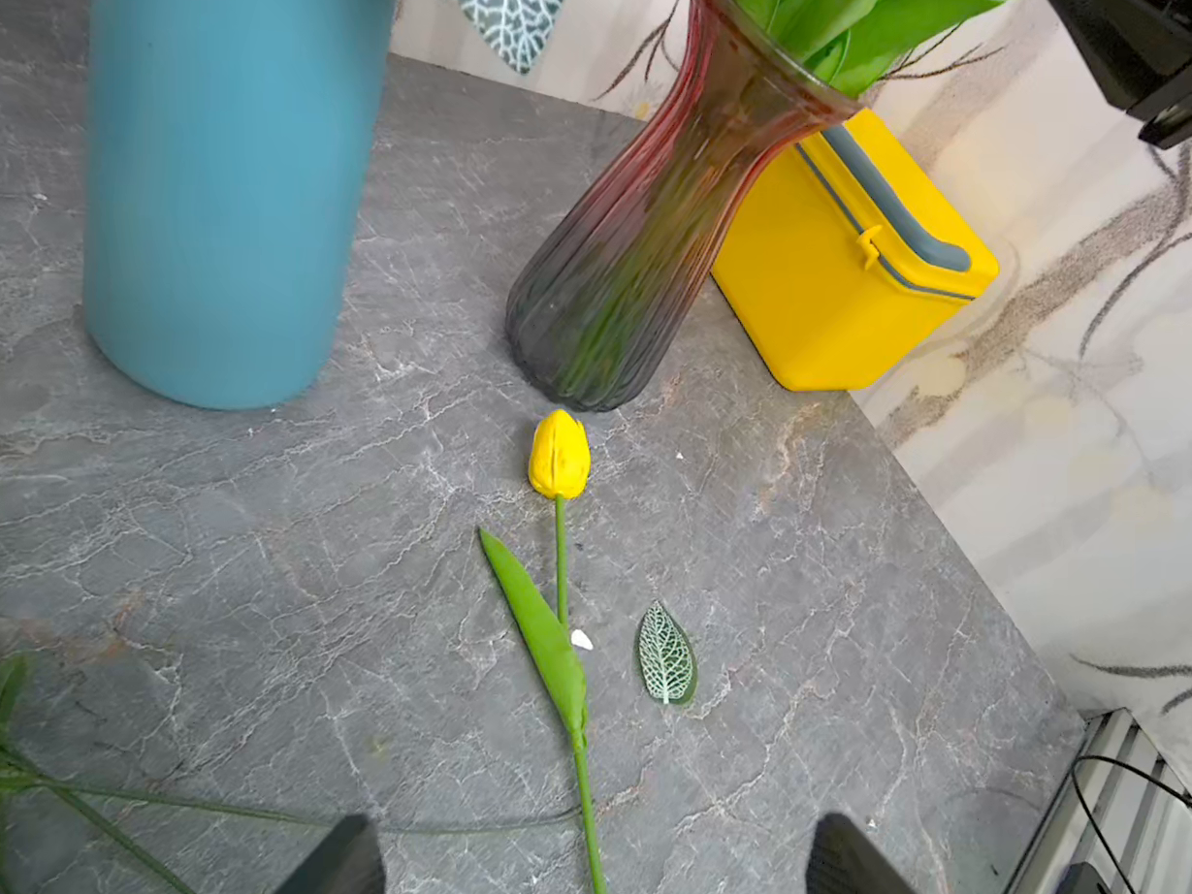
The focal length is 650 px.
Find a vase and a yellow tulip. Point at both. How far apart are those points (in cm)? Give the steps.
Vase: at (600, 300), depth ≈ 35.7 cm
Yellow tulip: at (562, 449), depth ≈ 34.7 cm
Offset in the image plane ≈ 8.0 cm
Depth offset = 35.7 − 34.7 = 1.0 cm
Distance = √(offset in the image plane² + depth offset²) = √(8.0² + 1.0²) = 8.1 cm
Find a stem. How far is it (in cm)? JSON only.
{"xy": [600, 893], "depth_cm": 26.0}
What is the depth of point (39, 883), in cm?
18.6
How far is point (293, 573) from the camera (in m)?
0.269
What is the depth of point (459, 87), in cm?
55.2
